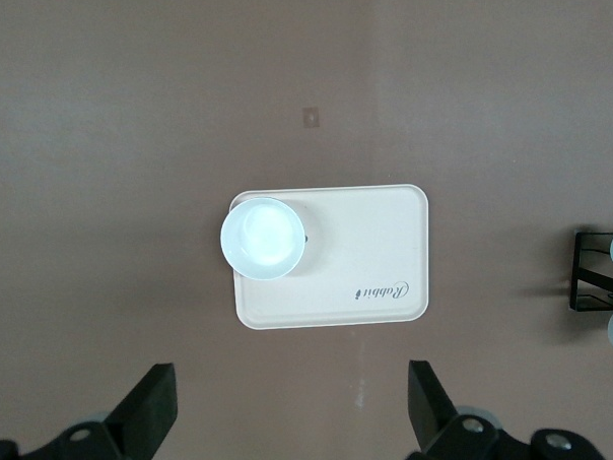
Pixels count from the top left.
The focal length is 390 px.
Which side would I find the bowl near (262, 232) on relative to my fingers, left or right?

left

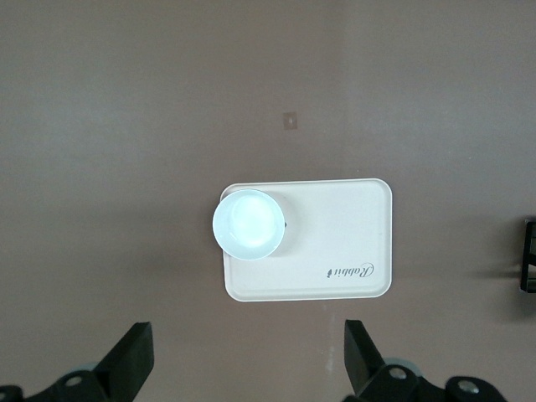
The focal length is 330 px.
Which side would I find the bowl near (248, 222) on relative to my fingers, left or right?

left

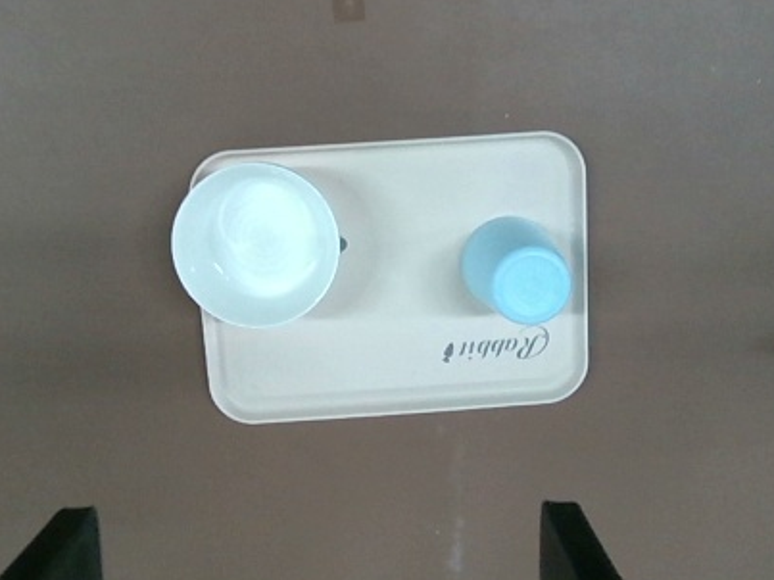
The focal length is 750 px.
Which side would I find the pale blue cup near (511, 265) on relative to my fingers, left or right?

right

